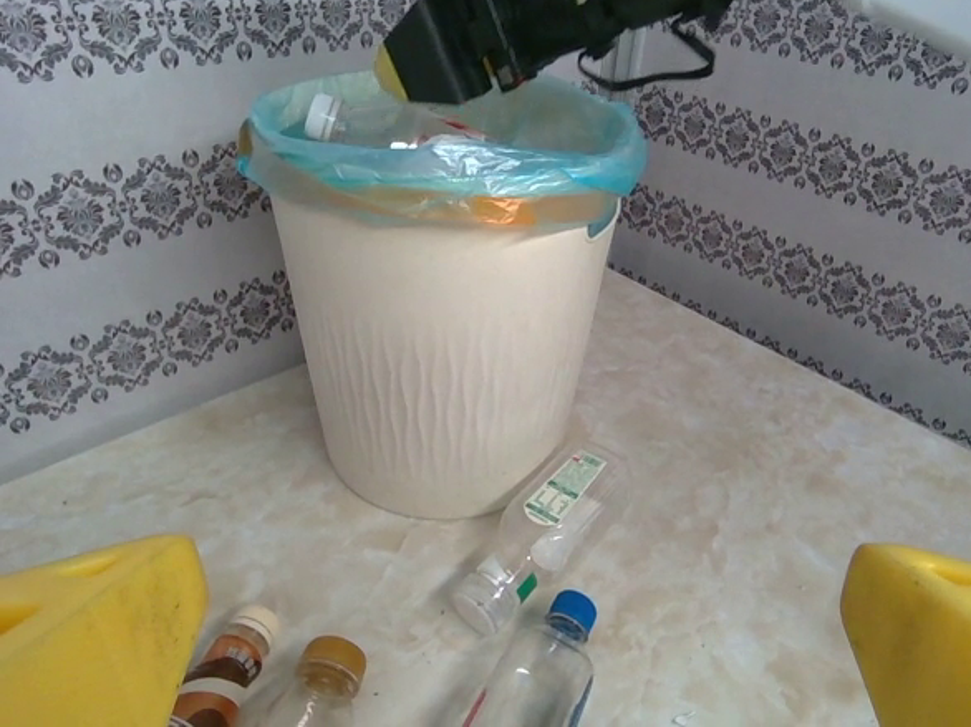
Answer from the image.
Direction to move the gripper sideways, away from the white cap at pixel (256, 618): right.
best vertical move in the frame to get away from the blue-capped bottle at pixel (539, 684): up
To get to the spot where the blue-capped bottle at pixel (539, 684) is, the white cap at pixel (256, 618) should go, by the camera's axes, 183 mm to the right, 46 mm down and 7 mm forward.
